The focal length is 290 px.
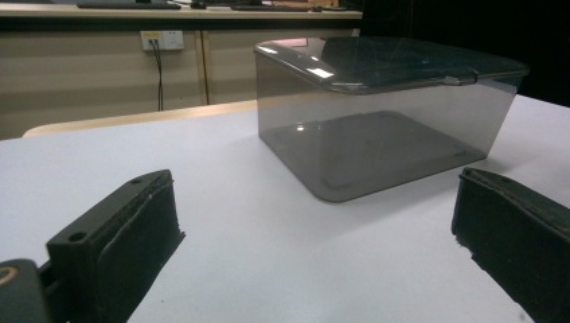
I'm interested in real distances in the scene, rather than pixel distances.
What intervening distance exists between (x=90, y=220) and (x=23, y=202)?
0.791 feet

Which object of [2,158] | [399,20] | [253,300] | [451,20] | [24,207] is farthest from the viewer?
[399,20]

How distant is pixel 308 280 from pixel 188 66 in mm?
1404

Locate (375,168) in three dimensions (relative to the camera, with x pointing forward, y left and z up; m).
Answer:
(0.243, -0.075, -0.006)

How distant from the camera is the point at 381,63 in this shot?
0.239 m

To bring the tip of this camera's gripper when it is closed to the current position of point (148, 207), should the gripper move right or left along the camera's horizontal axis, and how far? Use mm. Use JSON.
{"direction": "left", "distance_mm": 44}

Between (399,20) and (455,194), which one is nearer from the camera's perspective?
(455,194)

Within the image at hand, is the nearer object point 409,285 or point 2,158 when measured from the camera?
point 409,285

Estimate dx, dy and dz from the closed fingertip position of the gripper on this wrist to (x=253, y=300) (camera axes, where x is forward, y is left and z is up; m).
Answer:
(0.053, 0.028, -0.072)

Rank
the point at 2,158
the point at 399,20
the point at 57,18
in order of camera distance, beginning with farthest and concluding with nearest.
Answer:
1. the point at 399,20
2. the point at 57,18
3. the point at 2,158

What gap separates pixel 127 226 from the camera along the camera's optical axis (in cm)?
6.6

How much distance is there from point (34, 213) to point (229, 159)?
162 millimetres

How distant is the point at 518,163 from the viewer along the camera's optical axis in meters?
0.319

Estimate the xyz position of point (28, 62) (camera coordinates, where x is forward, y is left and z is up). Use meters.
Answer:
(1.102, 0.976, 0.378)

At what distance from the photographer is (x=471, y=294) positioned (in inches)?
6.89

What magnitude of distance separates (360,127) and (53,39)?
53.87 inches

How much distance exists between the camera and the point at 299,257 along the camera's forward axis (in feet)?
0.639

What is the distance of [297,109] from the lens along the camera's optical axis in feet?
0.816

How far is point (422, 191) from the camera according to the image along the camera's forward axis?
264 mm

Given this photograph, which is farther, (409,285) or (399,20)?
(399,20)

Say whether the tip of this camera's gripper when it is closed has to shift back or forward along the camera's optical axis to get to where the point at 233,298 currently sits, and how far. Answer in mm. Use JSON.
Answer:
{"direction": "forward", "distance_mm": 54}

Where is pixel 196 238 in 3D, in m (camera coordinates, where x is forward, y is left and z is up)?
(0.206, 0.063, -0.054)

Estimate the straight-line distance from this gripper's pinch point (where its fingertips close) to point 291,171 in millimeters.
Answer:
172

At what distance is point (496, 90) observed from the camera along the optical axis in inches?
10.35

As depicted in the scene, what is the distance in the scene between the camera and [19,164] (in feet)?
0.917

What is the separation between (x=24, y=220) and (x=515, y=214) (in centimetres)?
29.1

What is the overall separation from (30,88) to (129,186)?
4.796 feet
